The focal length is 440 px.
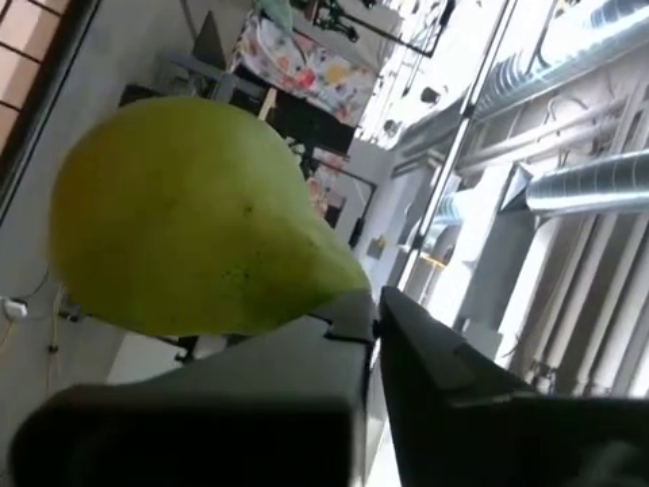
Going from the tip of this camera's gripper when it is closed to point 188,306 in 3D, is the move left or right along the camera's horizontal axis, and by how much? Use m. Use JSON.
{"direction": "left", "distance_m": 0.041}

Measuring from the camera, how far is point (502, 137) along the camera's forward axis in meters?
3.918

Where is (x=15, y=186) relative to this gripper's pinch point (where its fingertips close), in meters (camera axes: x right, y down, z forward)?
(-0.345, -0.082, 0.360)

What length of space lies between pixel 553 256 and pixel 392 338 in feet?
11.017

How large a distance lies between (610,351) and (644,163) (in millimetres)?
1014

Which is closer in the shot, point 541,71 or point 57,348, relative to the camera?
point 57,348

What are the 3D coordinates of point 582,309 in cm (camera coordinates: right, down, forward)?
(158.4, 40.4, 272.2)

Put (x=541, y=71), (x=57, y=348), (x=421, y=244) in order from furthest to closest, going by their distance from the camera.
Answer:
(x=421, y=244) → (x=541, y=71) → (x=57, y=348)

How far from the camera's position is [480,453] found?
54 millimetres

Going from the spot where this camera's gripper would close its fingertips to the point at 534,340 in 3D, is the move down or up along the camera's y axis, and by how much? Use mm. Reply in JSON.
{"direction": "down", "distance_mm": 610}

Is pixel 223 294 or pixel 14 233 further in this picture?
pixel 14 233

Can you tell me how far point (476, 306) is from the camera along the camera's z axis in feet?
11.865

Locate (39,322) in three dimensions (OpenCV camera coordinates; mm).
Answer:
(-1677, 465, 2535)

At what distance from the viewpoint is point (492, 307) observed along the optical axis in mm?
3513

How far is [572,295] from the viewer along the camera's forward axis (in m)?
2.748

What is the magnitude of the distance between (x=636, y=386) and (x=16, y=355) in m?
3.368

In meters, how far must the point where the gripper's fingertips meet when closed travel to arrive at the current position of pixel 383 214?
4.402

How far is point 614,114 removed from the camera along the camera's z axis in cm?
297.6

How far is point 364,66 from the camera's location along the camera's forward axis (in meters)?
3.422

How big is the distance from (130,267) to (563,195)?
3.003 m

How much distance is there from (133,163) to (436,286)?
4111 mm

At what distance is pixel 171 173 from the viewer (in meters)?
0.104

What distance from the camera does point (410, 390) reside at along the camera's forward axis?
0.076m

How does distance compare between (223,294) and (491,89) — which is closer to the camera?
(223,294)

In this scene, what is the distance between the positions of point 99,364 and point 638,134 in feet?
13.488

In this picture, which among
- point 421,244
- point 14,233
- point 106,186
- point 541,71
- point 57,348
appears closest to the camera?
point 106,186

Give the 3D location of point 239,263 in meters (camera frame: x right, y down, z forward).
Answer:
(-0.021, 0.005, 0.106)
